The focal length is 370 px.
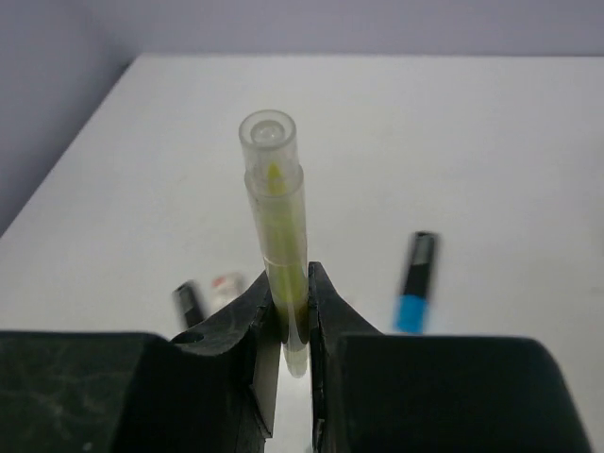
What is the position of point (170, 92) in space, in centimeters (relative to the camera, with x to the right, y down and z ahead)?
(-25.4, -23.7, 66.6)

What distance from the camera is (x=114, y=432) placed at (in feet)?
0.103

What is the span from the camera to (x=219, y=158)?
0.545 metres

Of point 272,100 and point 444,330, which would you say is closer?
point 444,330

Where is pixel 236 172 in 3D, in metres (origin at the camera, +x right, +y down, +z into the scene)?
(-0.104, -0.072, 0.520)

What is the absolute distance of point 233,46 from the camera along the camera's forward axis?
0.672 meters

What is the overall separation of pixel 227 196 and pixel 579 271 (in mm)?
404

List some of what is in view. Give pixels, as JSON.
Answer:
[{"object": "thin yellow stick", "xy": [276, 212]}]

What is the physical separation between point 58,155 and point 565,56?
84.0 centimetres

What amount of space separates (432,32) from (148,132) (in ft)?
1.546

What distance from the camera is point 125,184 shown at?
57.9cm

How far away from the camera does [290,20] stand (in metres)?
0.574

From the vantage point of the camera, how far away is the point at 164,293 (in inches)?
17.94

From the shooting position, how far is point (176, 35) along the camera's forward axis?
70.7 cm

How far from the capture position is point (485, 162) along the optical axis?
41.5cm

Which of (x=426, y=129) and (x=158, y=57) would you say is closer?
(x=426, y=129)

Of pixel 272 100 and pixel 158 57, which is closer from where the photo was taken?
pixel 272 100

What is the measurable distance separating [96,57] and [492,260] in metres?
0.797
